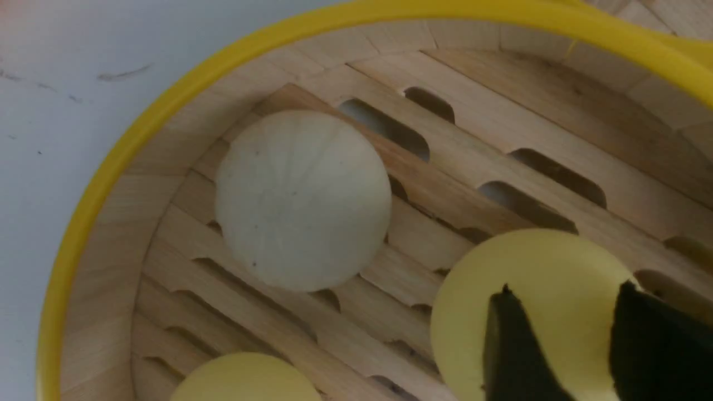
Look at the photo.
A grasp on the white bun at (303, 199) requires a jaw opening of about 5.2 cm.
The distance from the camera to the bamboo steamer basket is 15.6 cm.
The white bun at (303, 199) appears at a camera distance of 13.8 cm.
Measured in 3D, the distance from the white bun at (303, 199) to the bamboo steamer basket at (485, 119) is 6.2 cm.
